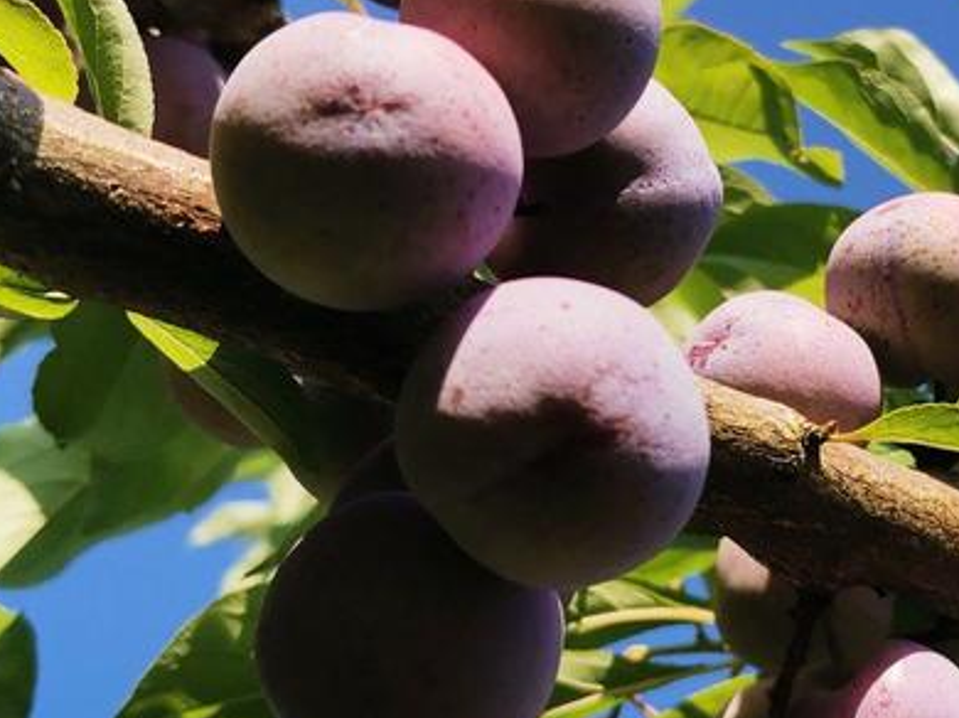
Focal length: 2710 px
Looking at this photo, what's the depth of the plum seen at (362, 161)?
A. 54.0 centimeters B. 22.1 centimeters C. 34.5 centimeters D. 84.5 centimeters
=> C. 34.5 centimeters
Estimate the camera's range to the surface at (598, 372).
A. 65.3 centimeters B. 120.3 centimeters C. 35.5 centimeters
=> C. 35.5 centimeters
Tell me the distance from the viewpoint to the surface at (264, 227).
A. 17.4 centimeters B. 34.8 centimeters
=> B. 34.8 centimeters
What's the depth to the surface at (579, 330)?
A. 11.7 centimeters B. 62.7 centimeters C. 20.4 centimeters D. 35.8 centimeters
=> D. 35.8 centimeters
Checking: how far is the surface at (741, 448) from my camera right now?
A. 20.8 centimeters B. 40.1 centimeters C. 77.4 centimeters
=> B. 40.1 centimeters
